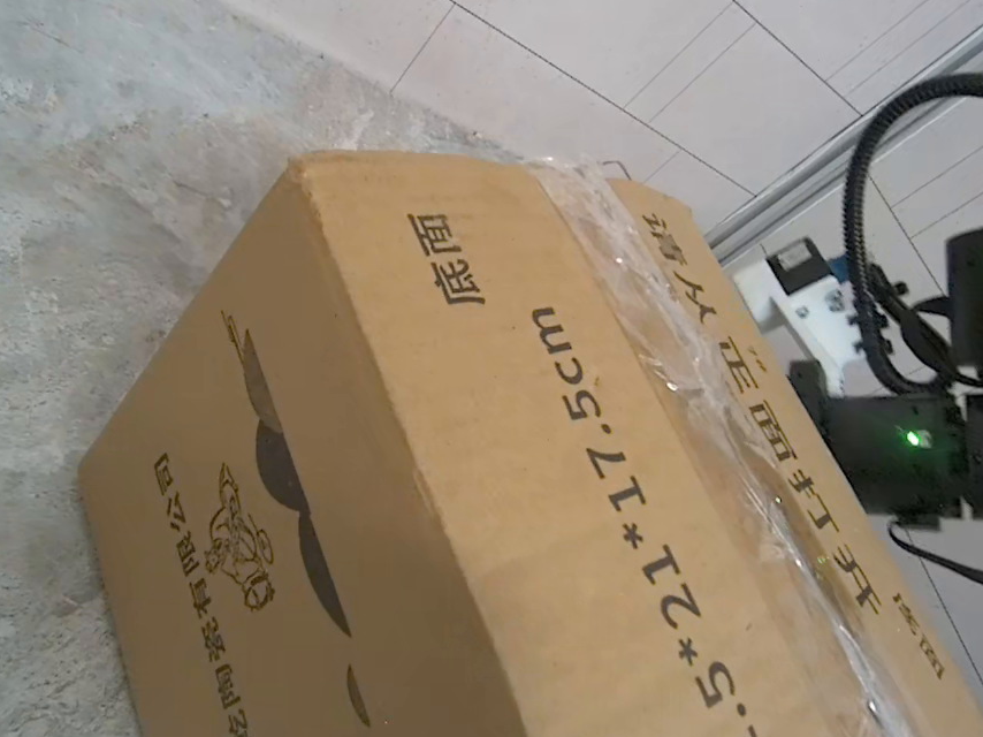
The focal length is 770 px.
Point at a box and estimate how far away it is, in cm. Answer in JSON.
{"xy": [487, 658], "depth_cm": 15.0}
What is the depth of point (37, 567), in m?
0.284
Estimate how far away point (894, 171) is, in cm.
78.7
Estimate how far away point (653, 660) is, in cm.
16.9
